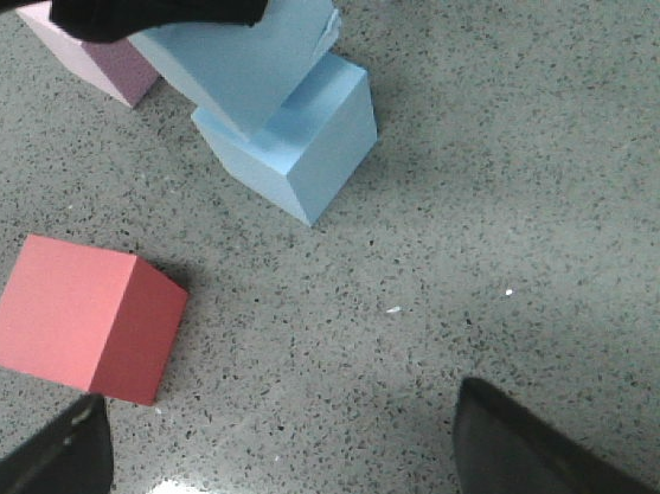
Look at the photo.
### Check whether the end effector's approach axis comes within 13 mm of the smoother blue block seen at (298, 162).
no

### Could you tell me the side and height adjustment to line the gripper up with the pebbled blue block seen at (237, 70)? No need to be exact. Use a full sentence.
Pointing the fingers straight at the pebbled blue block seen at (237, 70) calls for a shift of 18 mm left and 64 mm up.

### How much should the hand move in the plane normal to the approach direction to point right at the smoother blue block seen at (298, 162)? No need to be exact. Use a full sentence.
Aligning the claw with the smoother blue block seen at (298, 162) in the end effector's frame takes 5 mm right and 25 mm up.

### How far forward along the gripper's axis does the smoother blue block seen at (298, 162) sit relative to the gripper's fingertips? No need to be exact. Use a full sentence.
Moving straight along its axis, the tool tip reaches the level of the smoother blue block seen at (298, 162) after 159 mm.

